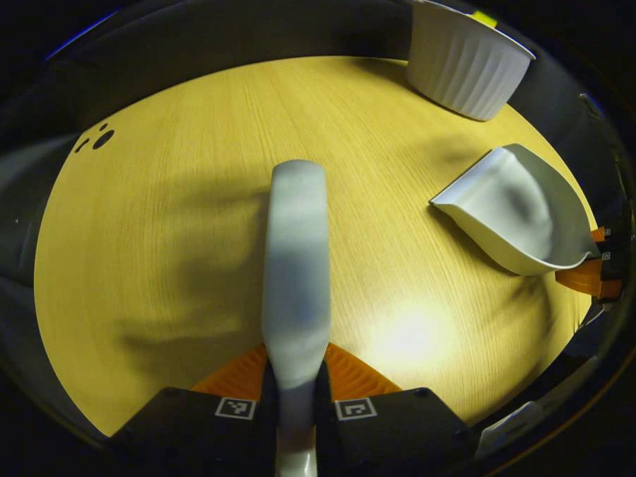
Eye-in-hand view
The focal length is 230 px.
> distance from the spot at pixel <165, 155> to the spot at pixel <187, 250> (millimeters)? Roughly is fine. Format: JSON
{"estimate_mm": 140}
> How far apart, point to point, are the spot at pixel <373, 102> and the spot at pixel <385, 232> (millimeters)? Roughly is fine. Format: JSON
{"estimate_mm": 226}
> i need the depth for the spot at pixel <165, 155>
Give it in millimeters. Roughly is fine. Format: JSON
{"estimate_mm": 198}
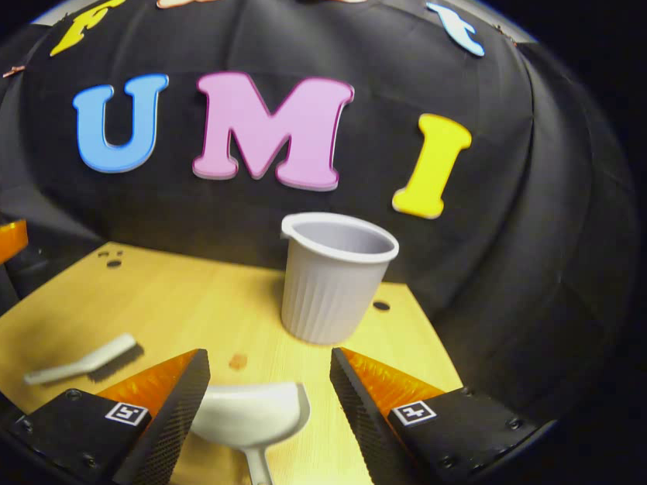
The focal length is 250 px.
> distance from the small white plastic dustpan @ <249, 421> to the brown scrap @ <238, 362> (millimeters)? Roughly is fine. Format: JSON
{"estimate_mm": 145}
> How far apart, point to point, are the white ribbed plastic bin @ <335, 283> and the yellow wooden desktop @ <176, 301> (millimeters)? Roughly is fine. Format: JSON
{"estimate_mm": 408}
> i need the depth for the white ribbed plastic bin @ <335, 283>
Give it in millimeters. Roughly is fine. Format: JSON
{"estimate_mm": 408}
